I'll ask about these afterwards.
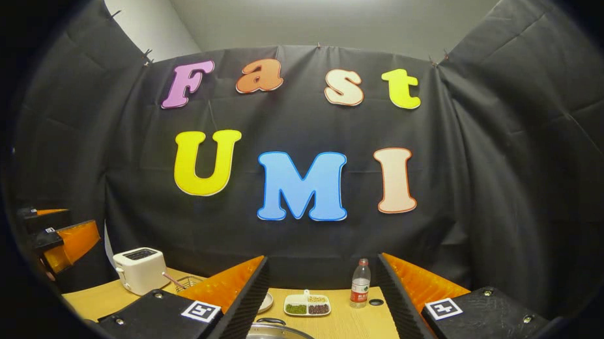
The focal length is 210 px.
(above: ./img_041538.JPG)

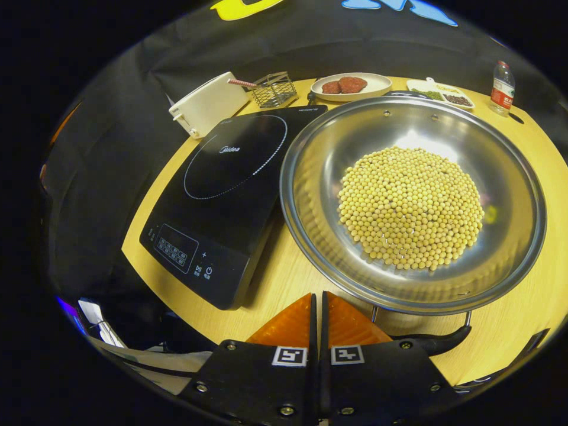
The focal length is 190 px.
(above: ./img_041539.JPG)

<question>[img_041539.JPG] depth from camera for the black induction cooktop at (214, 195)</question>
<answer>24.0 centimeters</answer>
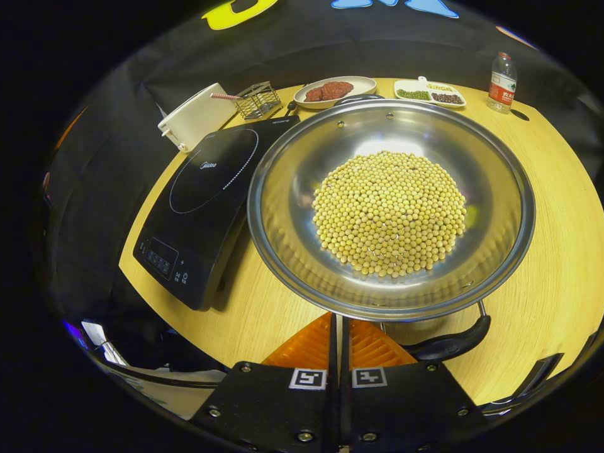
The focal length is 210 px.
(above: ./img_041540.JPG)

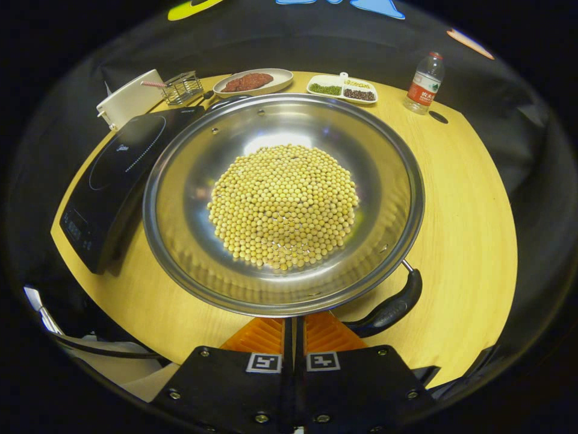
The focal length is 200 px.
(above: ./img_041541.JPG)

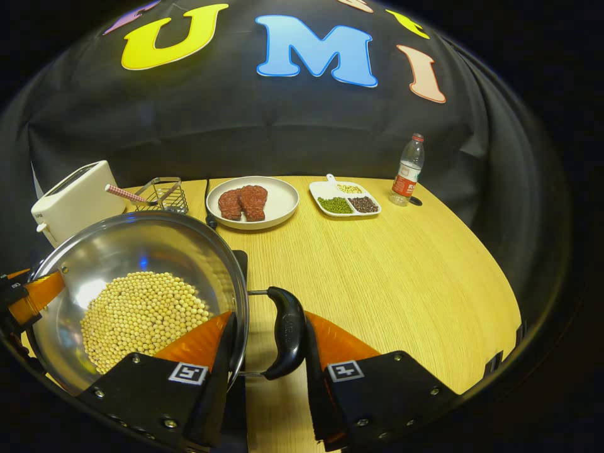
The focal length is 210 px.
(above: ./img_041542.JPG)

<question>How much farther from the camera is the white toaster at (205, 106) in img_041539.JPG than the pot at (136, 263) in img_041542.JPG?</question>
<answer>21.6 centimeters</answer>
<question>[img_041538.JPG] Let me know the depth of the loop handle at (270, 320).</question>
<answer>49.2 centimeters</answer>
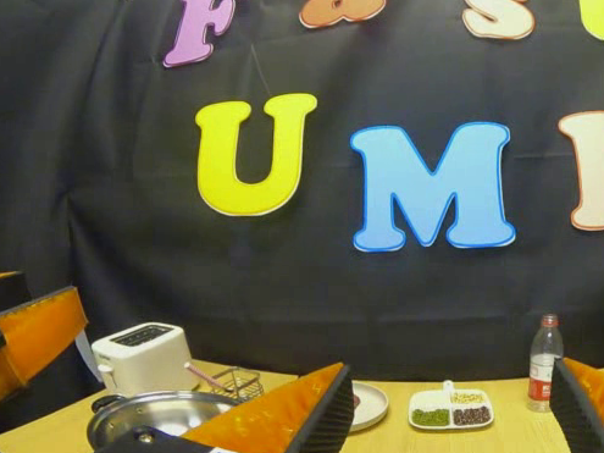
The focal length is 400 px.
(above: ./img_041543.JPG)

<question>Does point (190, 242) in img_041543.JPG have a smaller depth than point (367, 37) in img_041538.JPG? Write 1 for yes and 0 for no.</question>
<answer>1</answer>
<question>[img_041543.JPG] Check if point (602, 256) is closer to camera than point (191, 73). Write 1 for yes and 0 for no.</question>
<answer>1</answer>
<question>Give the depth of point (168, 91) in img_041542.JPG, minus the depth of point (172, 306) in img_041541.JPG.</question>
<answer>16.1 centimeters</answer>
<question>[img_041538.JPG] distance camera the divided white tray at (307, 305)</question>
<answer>58.4 centimeters</answer>
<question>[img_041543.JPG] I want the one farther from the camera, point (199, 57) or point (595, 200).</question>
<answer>point (199, 57)</answer>
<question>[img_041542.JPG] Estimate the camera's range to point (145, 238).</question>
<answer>19.0 centimeters</answer>
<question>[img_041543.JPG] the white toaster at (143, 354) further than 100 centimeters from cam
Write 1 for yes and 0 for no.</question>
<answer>0</answer>
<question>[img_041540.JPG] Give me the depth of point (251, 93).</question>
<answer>37.3 centimeters</answer>
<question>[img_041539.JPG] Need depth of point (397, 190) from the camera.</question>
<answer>17.4 centimeters</answer>
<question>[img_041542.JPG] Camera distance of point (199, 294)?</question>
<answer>18.2 centimeters</answer>
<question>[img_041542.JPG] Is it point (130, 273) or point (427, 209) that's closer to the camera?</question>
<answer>point (130, 273)</answer>
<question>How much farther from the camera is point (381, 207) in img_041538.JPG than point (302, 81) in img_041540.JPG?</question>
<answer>22.4 centimeters</answer>
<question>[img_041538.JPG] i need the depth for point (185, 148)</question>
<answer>85.8 centimeters</answer>
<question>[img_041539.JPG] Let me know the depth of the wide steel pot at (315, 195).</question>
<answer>18.7 centimeters</answer>
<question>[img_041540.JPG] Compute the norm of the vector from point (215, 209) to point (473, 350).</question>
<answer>34.6 centimeters</answer>
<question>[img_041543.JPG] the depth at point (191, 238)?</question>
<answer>100.1 centimeters</answer>
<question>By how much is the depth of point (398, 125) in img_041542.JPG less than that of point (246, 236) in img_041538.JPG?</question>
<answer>26.7 centimeters</answer>
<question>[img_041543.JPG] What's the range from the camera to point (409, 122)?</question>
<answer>81.1 centimeters</answer>
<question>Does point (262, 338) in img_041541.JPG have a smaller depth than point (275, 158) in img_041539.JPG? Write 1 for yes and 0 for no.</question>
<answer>1</answer>
